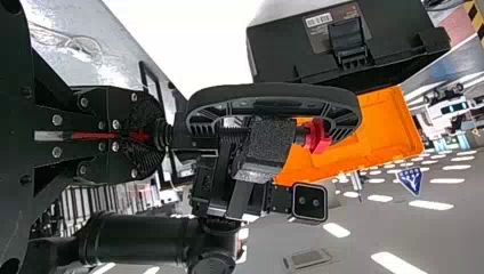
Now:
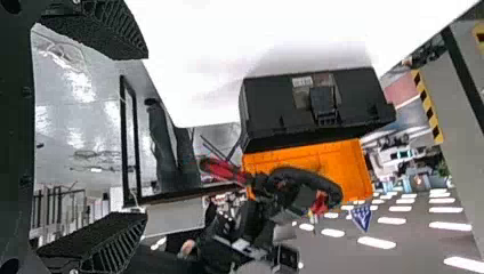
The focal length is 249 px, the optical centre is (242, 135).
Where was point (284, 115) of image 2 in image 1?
[299, 64]
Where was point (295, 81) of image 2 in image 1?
[309, 21]
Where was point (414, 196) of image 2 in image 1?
[473, 153]
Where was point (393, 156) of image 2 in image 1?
[444, 111]
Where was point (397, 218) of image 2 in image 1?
[454, 178]
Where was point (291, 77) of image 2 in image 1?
[304, 16]
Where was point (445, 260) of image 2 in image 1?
out of view
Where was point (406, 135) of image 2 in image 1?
[460, 85]
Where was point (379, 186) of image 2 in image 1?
[430, 146]
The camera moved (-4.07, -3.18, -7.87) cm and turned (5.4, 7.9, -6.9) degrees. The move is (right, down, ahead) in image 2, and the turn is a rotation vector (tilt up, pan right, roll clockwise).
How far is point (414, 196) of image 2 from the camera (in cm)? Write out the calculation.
Match in image 1: (473, 153)
Lens distortion: small
With the camera's turn undone = (473, 153) rotated by (-5.4, -7.9, 6.9) degrees = (414, 197)
Disparity in y = 197 - 196 = 1 px, too small to triangulate
Depth ≈ 756.1 cm
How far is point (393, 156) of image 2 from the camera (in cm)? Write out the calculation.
Match in image 1: (444, 111)
Lens distortion: small
With the camera's turn undone = (444, 111) rotated by (-5.4, -7.9, 6.9) degrees = (392, 156)
Disparity in x = 392 - 393 = -1 px, too small to triangulate
Depth ≈ 716.0 cm
